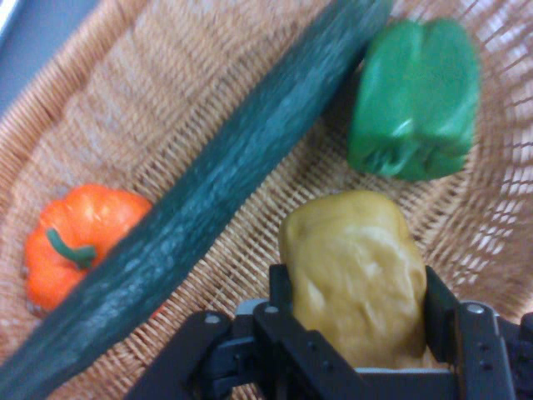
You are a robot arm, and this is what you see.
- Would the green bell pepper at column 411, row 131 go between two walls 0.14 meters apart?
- yes
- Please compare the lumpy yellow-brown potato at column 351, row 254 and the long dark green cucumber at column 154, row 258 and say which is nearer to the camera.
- the lumpy yellow-brown potato
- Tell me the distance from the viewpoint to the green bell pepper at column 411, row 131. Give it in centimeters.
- 25.0 centimeters
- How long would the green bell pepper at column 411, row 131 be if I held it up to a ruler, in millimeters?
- 84 millimeters
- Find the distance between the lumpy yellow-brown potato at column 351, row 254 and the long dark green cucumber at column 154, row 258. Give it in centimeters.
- 10.0 centimeters
